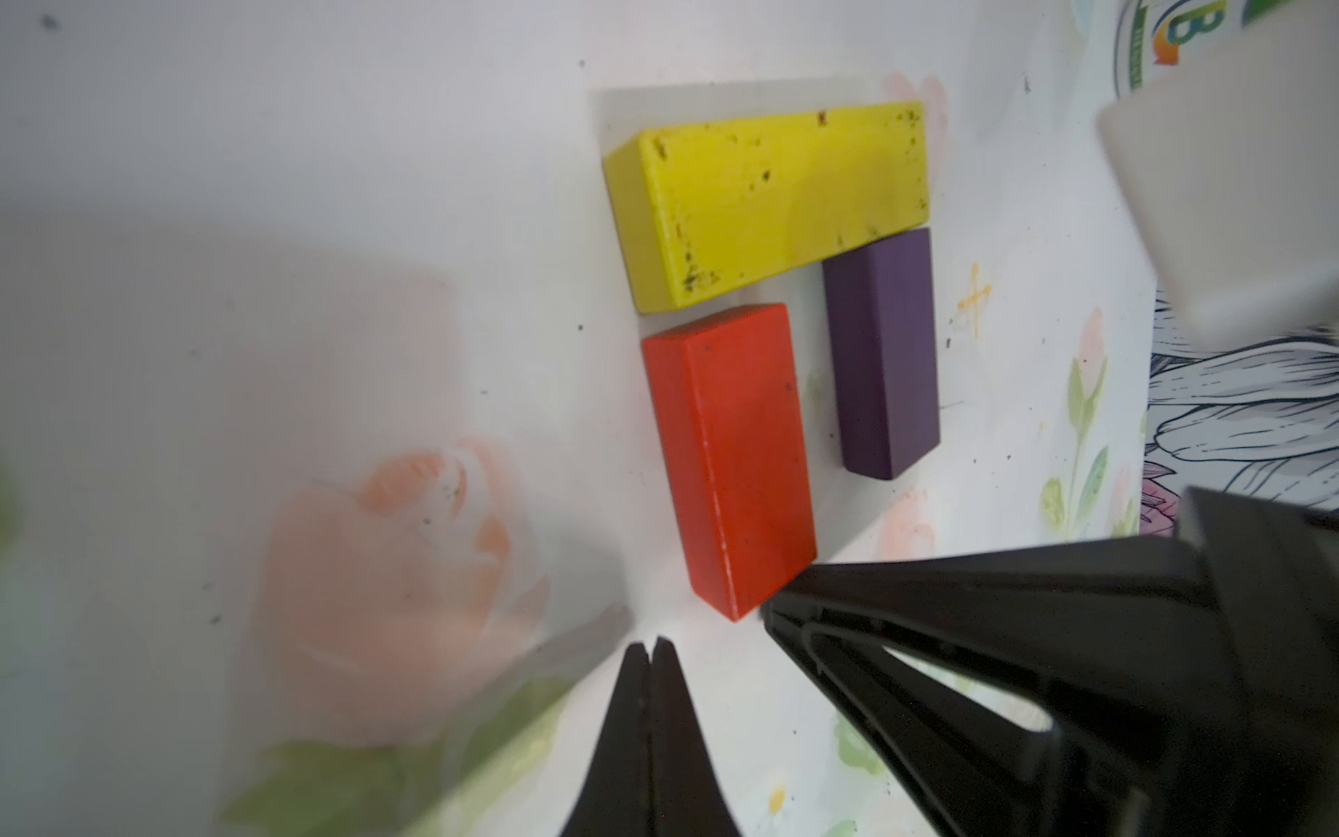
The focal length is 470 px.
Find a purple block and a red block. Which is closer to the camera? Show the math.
Purple block: at (881, 354), depth ~ 12.2 cm
Red block: at (731, 457), depth ~ 9.6 cm
Compare the depths: 9.6 < 12.2
Answer: red block
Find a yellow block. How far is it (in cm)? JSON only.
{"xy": [776, 203], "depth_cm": 9.6}
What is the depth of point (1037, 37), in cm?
18.3
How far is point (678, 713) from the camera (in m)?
0.075
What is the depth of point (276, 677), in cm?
7.2
